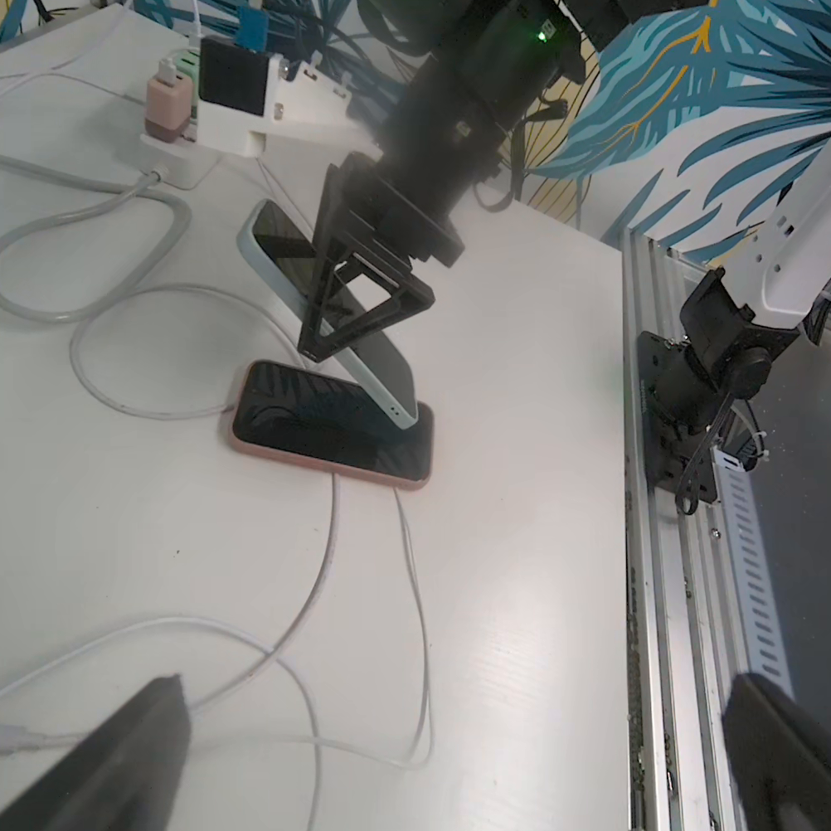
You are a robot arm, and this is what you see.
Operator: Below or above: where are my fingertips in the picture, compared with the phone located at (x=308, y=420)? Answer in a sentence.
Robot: In the picture, the fingertips are below the phone located at (x=308, y=420).
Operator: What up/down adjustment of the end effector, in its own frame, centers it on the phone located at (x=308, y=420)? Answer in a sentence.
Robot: You'd move 12.3 cm down.
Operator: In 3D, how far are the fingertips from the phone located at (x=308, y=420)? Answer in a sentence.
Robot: The phone located at (x=308, y=420) is 33.8 cm away.
